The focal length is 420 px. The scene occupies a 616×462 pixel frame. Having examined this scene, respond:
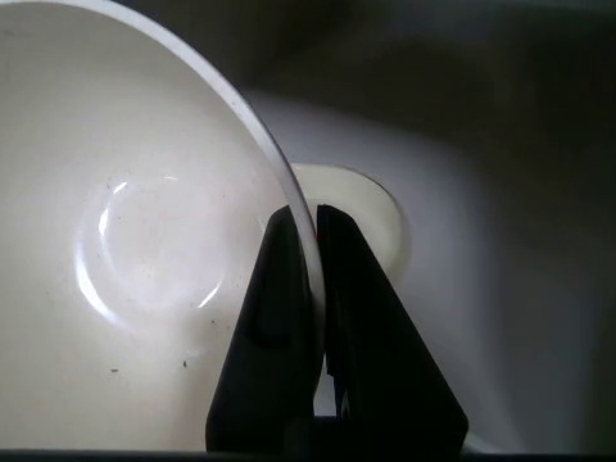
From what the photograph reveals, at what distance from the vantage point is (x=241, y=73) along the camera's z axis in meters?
0.43

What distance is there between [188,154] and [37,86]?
0.169 ft

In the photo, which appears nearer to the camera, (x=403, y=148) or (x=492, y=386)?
(x=492, y=386)

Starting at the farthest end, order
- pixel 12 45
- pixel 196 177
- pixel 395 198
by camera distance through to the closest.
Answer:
pixel 395 198
pixel 196 177
pixel 12 45

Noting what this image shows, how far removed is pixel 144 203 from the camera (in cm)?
16.4

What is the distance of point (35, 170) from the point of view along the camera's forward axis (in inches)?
5.92

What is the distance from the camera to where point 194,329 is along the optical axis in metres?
0.17

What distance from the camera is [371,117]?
0.40m

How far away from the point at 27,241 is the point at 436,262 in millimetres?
252

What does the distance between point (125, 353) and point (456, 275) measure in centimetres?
22.2

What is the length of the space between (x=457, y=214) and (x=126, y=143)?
252 mm

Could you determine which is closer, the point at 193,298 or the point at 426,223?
the point at 193,298

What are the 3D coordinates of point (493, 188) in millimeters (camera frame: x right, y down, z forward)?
(143, -33, 336)

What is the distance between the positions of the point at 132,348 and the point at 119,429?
0.100 feet

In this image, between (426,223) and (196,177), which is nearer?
(196,177)

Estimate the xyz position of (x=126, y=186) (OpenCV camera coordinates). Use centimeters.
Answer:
(-7.2, -1.8, 16.3)

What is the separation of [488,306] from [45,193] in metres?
0.26

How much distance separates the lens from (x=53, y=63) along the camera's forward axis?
121 millimetres

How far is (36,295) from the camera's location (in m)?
0.16

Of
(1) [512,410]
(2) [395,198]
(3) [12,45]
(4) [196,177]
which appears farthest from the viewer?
(2) [395,198]

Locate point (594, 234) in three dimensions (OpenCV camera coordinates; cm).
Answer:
(19.7, 0.2, 30.1)

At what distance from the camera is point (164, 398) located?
0.16 metres

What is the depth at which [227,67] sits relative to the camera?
0.41m
